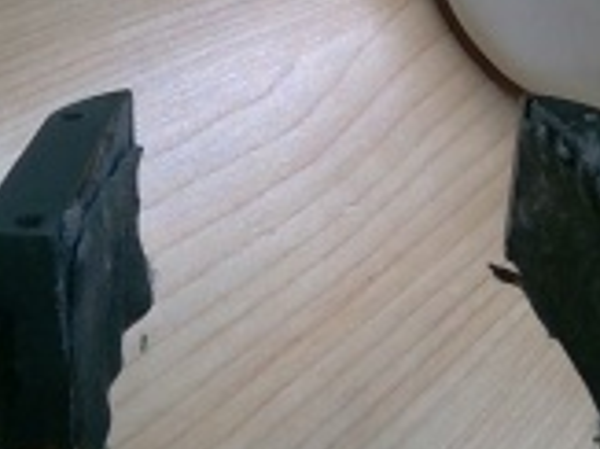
<question>How much more depth does the surface at 156,27 have than the surface at 546,237?
(a) 165 mm
(b) 76 mm</question>
<answer>(b)</answer>
<question>How long would a straight line from the surface at 546,237 to the surface at 141,380 be?
(a) 86 mm
(b) 39 mm
(c) 18 mm</question>
<answer>(a)</answer>
<question>Quick one: depth of the surface at 138,402?
(a) 79 mm
(b) 153 mm</question>
<answer>(b)</answer>
<question>I need the actual distance from the surface at 156,27 to the surface at 565,182, not the on-screen one.
(a) 65 mm
(b) 110 mm
(c) 23 mm
(d) 39 mm</question>
<answer>(b)</answer>
